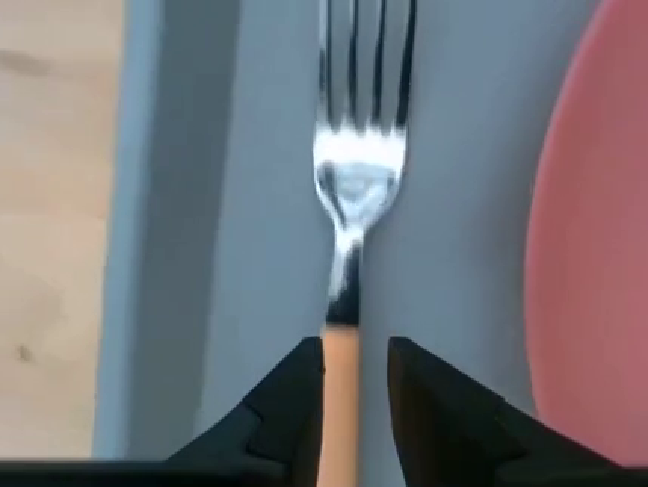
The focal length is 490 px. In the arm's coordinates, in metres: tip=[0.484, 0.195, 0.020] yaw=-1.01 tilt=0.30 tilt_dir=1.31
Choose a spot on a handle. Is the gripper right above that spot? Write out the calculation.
Handle: at (342, 377)
Where the gripper would land: (370, 330)
Offset right in the image ≈ -0.006 m
Offset up in the image ≈ -0.012 m
Image right, in the arm's axes = (cos(yaw), sin(yaw)) = (cos(-1.01), sin(-1.01)) = (0.532, -0.847)
Image up, in the arm's axes = (-sin(yaw), cos(yaw)) = (0.847, 0.532)
Move = offset right · image right + offset up · image up = -0.006 · (0.532, -0.847) + (-0.012) · (0.847, 0.532) = (-0.013, -0.001) m
New position = tip + move = (0.484, 0.195) + (-0.013, -0.001) = (0.471, 0.194) m
Distance to move = √((-0.013)² + (-0.001)²) = 0.013 m
Lined up (within 0.02 m)? 0.013 < 0.02, so yes
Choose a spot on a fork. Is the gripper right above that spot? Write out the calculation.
Fork: at (345, 227)
Where the gripper would land: (370, 330)
Offset right in the image ≈ -0.007 m
Offset up in the image ≈ 0.026 m
Image right, in the arm's axes = (cos(yaw), sin(yaw)) = (cos(-1.01), sin(-1.01)) = (0.532, -0.847)
Image up, in the arm's axes = (-sin(yaw), cos(yaw)) = (0.847, 0.532)
Move = offset right · image right + offset up · image up = -0.007 · (0.532, -0.847) + 0.026 · (0.847, 0.532) = (0.018, 0.020) m
New position = tip + move = (0.484, 0.195) + (0.018, 0.020) = (0.502, 0.215) m
Distance to move = √(0.018² + 0.020²) = 0.027 m
Lined up (within 0.02 m)? 0.027 ≥ 0.02, so no
